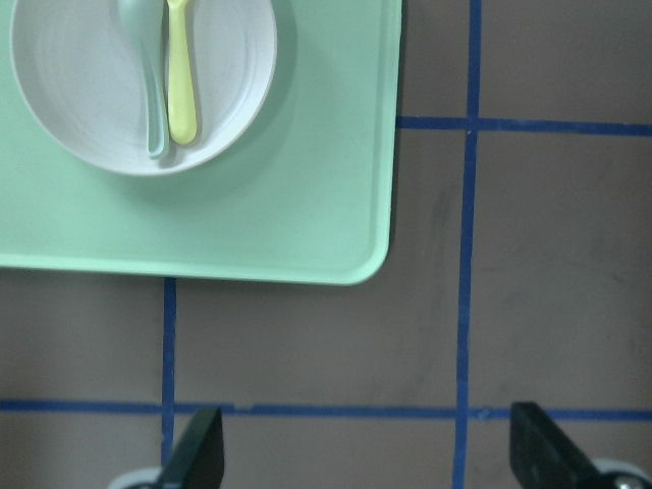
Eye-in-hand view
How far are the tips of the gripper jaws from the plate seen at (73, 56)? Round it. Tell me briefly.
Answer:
approx 37 centimeters
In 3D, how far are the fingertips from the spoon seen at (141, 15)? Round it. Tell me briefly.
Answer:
About 35 centimeters straight-line.
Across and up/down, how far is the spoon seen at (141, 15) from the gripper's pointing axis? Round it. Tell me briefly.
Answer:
Shift 16 centimeters to the left and 21 centimeters up.
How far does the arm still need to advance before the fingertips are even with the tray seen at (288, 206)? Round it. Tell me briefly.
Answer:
Approximately 23 centimeters.
